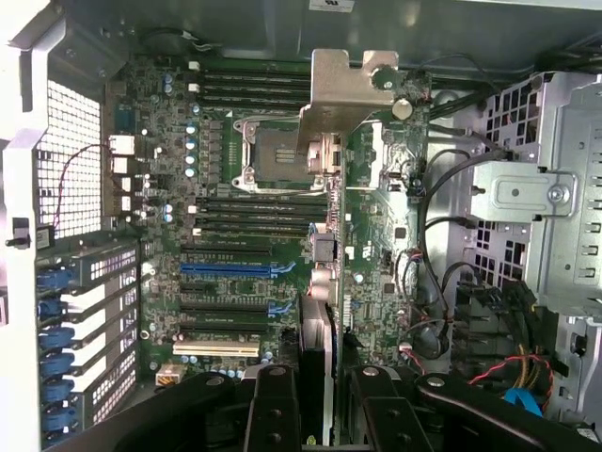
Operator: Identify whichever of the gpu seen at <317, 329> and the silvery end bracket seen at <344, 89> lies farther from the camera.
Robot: the gpu
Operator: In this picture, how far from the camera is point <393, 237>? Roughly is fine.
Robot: 382 mm
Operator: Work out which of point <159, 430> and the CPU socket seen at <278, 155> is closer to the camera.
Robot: point <159, 430>
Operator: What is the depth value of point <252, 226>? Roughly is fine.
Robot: 373 mm
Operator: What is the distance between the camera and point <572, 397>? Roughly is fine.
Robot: 310 mm
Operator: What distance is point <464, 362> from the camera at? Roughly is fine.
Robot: 325 mm
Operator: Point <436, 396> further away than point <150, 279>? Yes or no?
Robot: no
